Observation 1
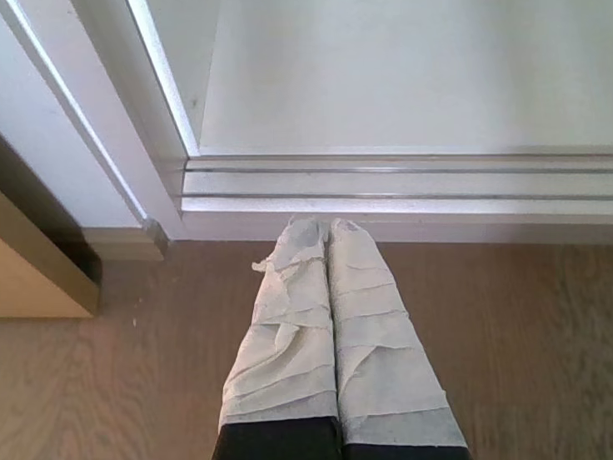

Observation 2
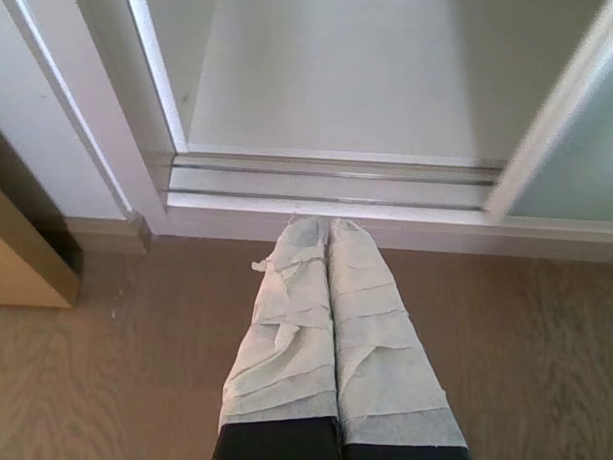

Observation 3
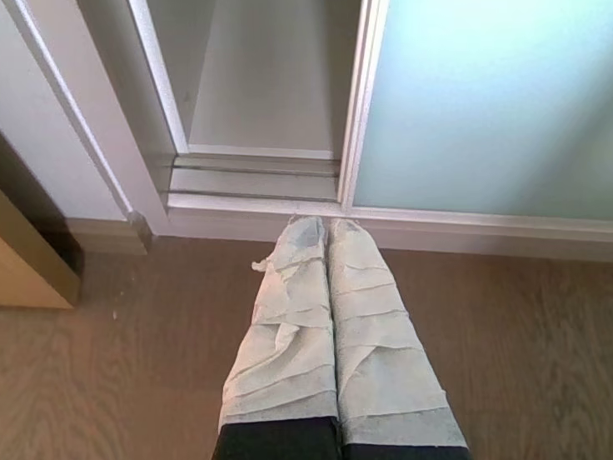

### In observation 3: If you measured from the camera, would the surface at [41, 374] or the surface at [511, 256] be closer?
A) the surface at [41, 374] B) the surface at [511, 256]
A) the surface at [41, 374]

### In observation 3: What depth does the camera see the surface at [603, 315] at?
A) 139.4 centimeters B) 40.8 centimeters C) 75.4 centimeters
C) 75.4 centimeters

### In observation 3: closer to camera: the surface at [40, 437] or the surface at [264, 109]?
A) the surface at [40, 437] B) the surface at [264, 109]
A) the surface at [40, 437]

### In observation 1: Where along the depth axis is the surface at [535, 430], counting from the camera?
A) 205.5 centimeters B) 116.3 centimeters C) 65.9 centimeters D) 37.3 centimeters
C) 65.9 centimeters

